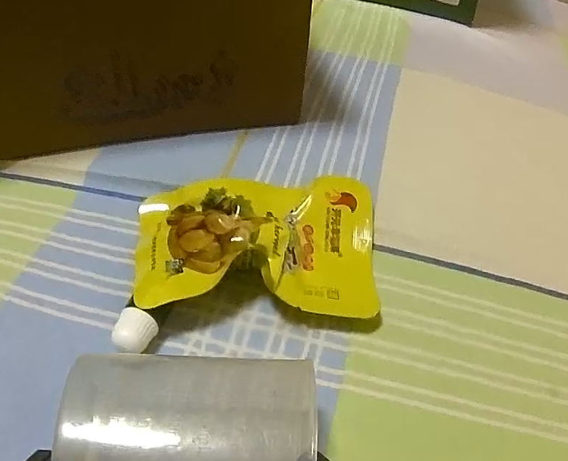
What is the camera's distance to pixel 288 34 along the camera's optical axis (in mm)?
255

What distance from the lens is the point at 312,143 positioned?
288 millimetres

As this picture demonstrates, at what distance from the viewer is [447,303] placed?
0.735ft

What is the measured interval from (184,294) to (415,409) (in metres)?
0.095

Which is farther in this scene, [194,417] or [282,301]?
[282,301]

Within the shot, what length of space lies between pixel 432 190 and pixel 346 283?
0.082 meters

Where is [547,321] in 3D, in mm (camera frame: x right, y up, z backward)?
(120, -35, -223)

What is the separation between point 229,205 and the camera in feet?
0.789

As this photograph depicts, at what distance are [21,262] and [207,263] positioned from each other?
88 mm

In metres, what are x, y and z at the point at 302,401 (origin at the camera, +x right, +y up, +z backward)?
(0.005, -0.040, -0.125)

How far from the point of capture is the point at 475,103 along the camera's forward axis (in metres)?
0.338

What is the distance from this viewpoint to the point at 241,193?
0.803 feet

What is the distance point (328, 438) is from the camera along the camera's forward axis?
178 mm

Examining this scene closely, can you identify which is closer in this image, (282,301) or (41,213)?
(282,301)

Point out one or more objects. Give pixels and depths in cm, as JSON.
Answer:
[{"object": "yellow pouch", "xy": [252, 250], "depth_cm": 20.8}]

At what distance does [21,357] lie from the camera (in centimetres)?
18.7

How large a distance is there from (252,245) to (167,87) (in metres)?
0.100
